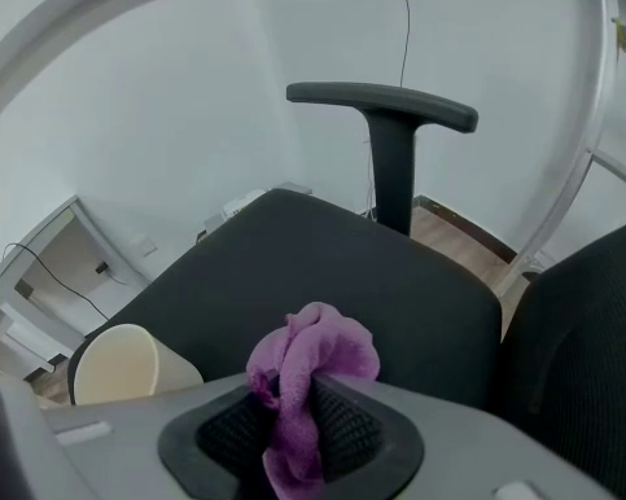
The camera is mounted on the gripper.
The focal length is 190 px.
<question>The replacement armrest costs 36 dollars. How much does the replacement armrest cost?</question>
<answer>36 dollars.</answer>
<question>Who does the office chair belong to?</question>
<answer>I can't tell from the photo.</answer>
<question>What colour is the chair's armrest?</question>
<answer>The armrest is black.</answer>
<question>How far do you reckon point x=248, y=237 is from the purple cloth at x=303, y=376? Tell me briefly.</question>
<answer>Just about 24.5 cm.</answer>
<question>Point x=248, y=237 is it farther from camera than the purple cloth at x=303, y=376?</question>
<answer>Yes</answer>
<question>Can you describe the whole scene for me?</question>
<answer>A gripper is holding a twisted purple cloth above the seat of a black office chair, with a cream cup nearby. Behind the chair are pale walls, a few thin cables and a patch of wood-look floor.</answer>
